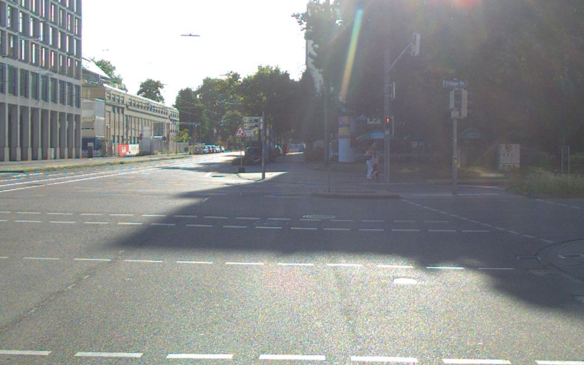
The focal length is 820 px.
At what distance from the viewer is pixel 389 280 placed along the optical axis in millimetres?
10112

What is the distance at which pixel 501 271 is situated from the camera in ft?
36.1

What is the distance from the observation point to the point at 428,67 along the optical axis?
43.4 m

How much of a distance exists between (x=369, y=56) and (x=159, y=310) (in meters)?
38.6

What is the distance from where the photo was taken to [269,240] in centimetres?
1423

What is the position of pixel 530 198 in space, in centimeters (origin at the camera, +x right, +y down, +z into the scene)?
(697, 44, 2367)

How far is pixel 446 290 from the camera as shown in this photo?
9408 millimetres

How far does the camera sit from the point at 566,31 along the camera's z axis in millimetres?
41895

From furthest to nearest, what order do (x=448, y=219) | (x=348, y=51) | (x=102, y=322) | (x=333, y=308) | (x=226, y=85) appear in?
(x=226, y=85) > (x=348, y=51) > (x=448, y=219) > (x=333, y=308) > (x=102, y=322)

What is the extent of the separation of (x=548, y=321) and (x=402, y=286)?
217 centimetres

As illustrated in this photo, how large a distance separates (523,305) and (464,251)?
4443mm

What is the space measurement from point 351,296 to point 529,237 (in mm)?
7266

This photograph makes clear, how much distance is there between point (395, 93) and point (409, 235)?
30.2 metres

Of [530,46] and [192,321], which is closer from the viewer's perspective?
[192,321]

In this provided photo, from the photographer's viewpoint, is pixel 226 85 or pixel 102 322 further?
pixel 226 85

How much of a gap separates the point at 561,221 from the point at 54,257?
1114 centimetres

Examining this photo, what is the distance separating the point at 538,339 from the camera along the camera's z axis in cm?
697

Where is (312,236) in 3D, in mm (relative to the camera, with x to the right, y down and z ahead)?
(379, 937, 15076)

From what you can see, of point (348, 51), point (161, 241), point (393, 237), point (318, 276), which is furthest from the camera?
point (348, 51)

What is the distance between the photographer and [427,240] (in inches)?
573

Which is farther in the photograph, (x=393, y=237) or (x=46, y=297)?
(x=393, y=237)

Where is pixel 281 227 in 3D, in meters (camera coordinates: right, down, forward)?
(-0.20, 0.86, 16.41)

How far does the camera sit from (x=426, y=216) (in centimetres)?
1897
